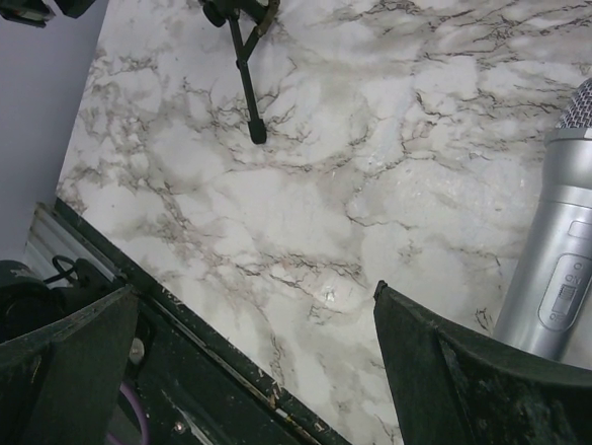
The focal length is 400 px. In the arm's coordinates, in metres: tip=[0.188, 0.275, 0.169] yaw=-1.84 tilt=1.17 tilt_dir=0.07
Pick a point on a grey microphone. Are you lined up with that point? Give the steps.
Grey microphone: at (550, 284)
Going straight down, the gripper lands at: (406, 305)
Gap right in the picture ≈ 0.084 m
Gap up in the picture ≈ 0.007 m
Picture right, in the arm's axes = (cos(yaw), sin(yaw)) = (cos(-1.84), sin(-1.84)) = (-0.266, -0.964)
Picture up, in the arm's axes = (-sin(yaw), cos(yaw)) = (0.964, -0.266)
Move = gap right × picture right + gap up × picture up = 0.084 × (-0.266, -0.964) + 0.007 × (0.964, -0.266) = (-0.016, -0.083) m
Goal = tip + move = (0.188, 0.275) + (-0.016, -0.083) = (0.172, 0.192) m
Length of the move = √((-0.016)² + (-0.083)²) = 0.085 m
Lined up (within 0.02 m)? 0.085 ≥ 0.02, so no
